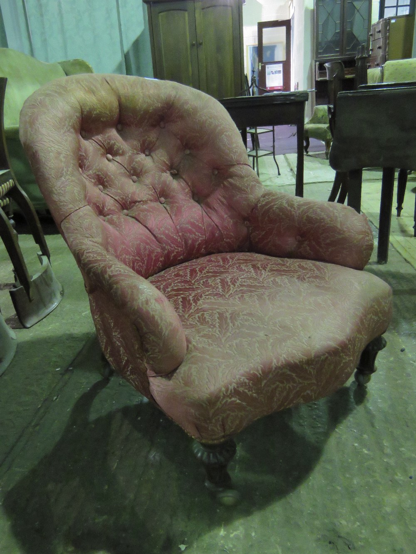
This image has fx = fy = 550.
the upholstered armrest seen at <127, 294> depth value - 1.12 m
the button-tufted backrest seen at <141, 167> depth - 1.55 m
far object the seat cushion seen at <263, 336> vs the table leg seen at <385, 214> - the table leg
